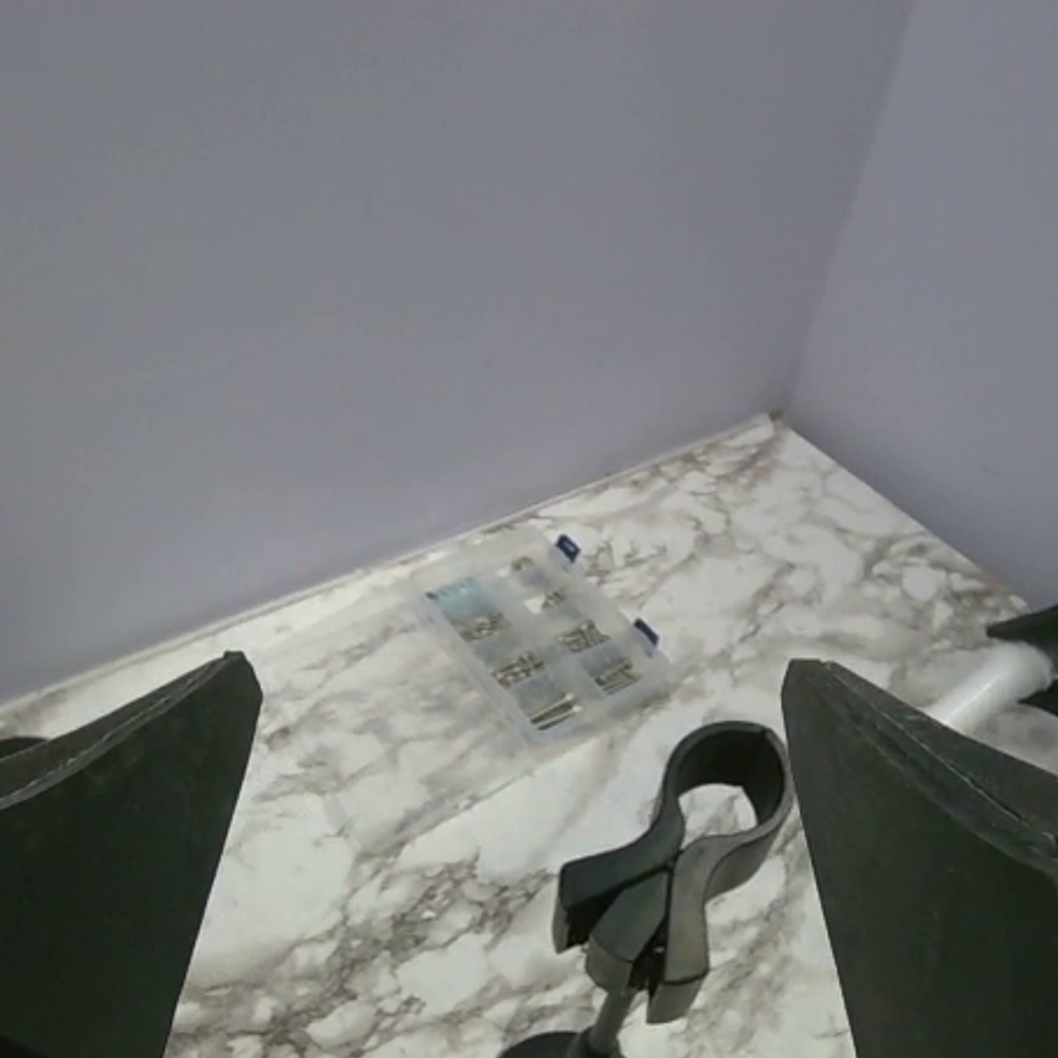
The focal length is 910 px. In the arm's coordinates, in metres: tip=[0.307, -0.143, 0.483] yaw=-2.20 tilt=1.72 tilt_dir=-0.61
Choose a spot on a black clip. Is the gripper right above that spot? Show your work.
Black clip: at (633, 901)
Spot straight below the gripper: below the picture
Error right in the picture ~ 0.044 m
Error up in the picture ~ 0.042 m
Picture right, in the arm's axes = (cos(yaw), sin(yaw)) = (cos(-2.20), sin(-2.20)) = (-0.589, -0.808)
Picture up, in the arm's axes = (-sin(yaw), cos(yaw)) = (0.808, -0.589)
Move = error right * picture right + error up * picture up = 0.044 * (-0.589, -0.808) + 0.042 * (0.808, -0.589) = (0.008, -0.060) m
Goal = tip + move = (0.307, -0.143) + (0.008, -0.060) = (0.315, -0.203) m
Distance to move = sqrt(0.008**2 + (-0.060)**2) = 0.061 m
Lined up (within 0.02 m)? 0.061 >= 0.02, so no
